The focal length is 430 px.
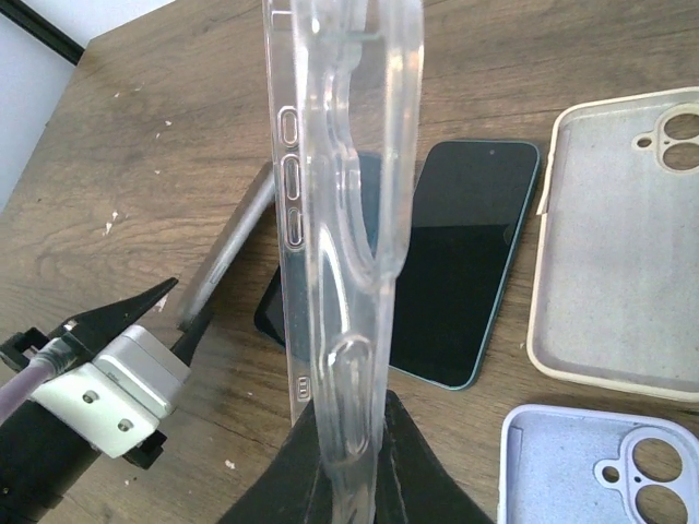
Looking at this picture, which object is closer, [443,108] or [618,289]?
[618,289]

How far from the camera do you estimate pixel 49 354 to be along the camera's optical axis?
218 millimetres

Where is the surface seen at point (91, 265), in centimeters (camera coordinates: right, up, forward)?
(-28.7, -0.4, 47.4)

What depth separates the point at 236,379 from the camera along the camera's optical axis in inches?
12.07

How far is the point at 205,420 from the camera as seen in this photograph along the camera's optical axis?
0.31 m

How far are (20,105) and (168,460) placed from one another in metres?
0.76

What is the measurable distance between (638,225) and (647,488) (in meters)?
0.12

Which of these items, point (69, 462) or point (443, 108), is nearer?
point (69, 462)

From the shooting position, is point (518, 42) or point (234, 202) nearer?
point (518, 42)

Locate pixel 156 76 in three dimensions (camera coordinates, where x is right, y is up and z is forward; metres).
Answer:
(-0.256, 0.248, 0.567)

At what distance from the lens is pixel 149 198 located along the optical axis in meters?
0.46

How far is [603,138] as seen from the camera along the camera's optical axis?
0.23m

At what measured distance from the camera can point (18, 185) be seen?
69.6cm

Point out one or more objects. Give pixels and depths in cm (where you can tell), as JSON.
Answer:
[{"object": "cream case", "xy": [623, 251], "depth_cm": 20.5}, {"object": "empty clear phone case", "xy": [339, 164]}, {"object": "teal-edged phone", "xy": [459, 262], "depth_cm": 24.3}, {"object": "lavender case", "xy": [601, 469], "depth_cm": 18.1}]

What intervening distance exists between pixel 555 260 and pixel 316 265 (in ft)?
0.65

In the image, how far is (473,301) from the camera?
0.23 m

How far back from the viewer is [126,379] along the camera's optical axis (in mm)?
225

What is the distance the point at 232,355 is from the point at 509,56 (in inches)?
11.34
